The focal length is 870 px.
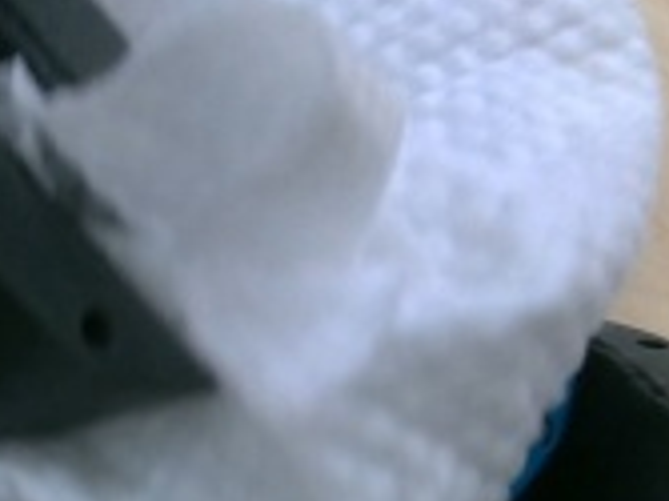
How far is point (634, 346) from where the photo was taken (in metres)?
0.088

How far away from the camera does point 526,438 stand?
2.70 inches

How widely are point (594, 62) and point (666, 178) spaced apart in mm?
61

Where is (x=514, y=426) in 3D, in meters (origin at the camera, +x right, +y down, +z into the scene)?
(0.013, 0.013, 0.066)

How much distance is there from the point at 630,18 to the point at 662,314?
5.0 centimetres

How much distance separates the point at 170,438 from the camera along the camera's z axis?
0.061 meters

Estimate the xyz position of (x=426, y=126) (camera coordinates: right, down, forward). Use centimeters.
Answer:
(0.7, -1.0, 7.8)

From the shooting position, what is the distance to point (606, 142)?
0.259 feet

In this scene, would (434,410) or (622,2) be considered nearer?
(434,410)

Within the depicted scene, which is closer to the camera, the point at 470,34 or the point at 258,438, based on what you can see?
the point at 258,438

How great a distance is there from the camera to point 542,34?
8.6 cm

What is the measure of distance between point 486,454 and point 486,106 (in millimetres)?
32

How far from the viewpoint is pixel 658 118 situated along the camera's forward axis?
0.085 metres

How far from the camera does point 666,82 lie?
15.3cm

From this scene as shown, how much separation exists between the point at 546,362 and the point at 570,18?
0.036m

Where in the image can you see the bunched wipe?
(406, 146)

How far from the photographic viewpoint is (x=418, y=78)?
0.271 ft

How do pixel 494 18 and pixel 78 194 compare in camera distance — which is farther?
pixel 494 18
